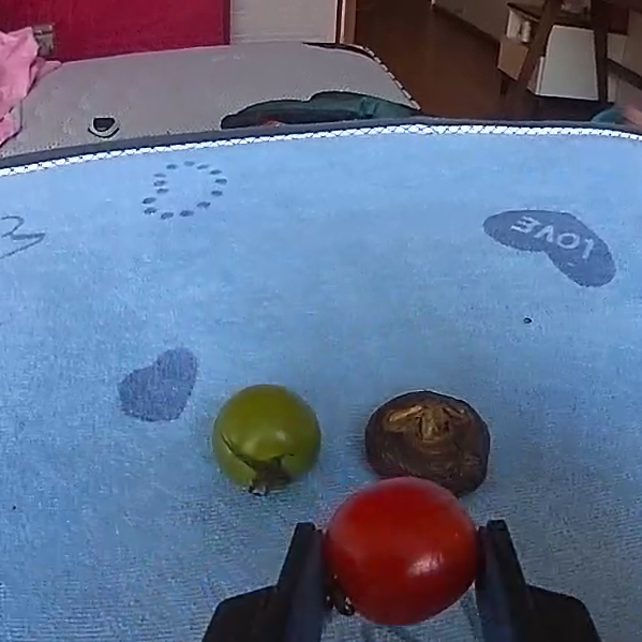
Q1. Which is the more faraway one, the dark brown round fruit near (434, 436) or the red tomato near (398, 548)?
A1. The dark brown round fruit

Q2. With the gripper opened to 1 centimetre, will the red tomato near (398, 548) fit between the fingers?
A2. No

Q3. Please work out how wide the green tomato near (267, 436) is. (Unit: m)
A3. ~0.034 metres

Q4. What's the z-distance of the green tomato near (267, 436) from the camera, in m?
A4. ~0.198 metres

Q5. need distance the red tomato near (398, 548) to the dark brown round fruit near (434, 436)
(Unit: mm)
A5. ~99 millimetres

